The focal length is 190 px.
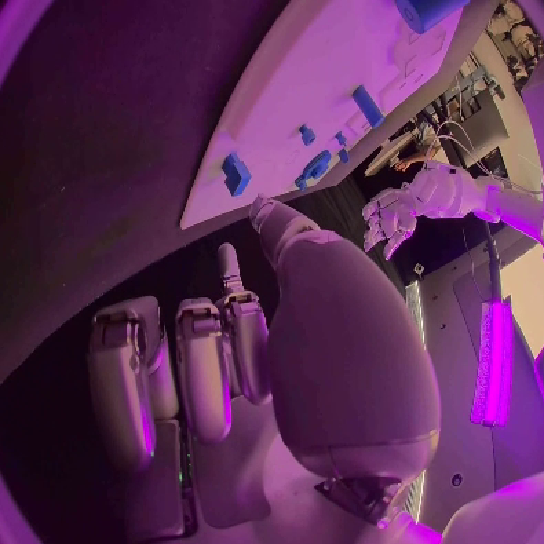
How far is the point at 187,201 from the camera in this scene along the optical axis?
175 millimetres

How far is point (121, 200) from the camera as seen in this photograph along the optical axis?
0.365 feet

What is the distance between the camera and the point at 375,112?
136mm

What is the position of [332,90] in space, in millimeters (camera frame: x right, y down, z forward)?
(51, -128, 130)

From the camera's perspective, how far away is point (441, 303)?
169.9 cm

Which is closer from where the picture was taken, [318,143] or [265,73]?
[265,73]

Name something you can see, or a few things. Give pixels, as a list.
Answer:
- board [314, 62]

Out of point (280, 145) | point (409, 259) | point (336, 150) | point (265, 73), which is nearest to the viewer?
point (265, 73)

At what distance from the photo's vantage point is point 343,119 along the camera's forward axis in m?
0.206

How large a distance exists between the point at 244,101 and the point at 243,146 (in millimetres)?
45

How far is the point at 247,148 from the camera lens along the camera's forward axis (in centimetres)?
15.4

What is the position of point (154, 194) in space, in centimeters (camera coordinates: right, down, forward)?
(-9.9, -5.3, 13.6)

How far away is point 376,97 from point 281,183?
0.612ft

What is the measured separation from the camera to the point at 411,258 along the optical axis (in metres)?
2.474

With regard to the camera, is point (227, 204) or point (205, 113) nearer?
point (205, 113)

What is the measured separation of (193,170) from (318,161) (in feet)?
0.701

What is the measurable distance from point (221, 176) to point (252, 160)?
1.38 inches

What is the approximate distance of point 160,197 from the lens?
144mm
